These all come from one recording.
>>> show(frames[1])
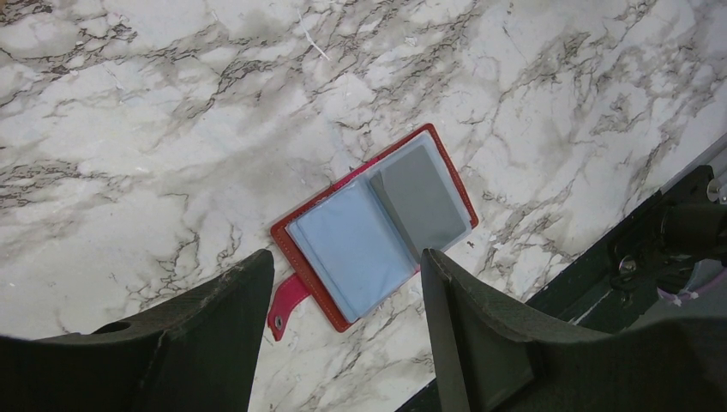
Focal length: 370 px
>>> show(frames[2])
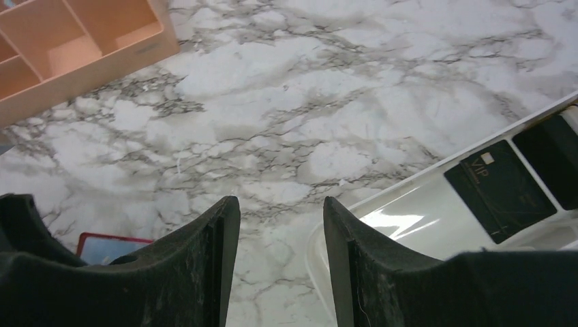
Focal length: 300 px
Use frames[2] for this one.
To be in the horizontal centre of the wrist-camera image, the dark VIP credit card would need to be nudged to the left.
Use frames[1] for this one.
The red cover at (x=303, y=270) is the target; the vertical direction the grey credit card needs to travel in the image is down.
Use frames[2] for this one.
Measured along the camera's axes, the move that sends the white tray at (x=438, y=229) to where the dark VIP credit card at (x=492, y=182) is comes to 57 millimeters right, 49 millimeters up and 2 millimeters forward.
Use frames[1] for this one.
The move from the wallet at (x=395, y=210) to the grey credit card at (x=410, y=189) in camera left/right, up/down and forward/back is 13 millimeters right, 17 millimeters up and 2 millimeters forward.
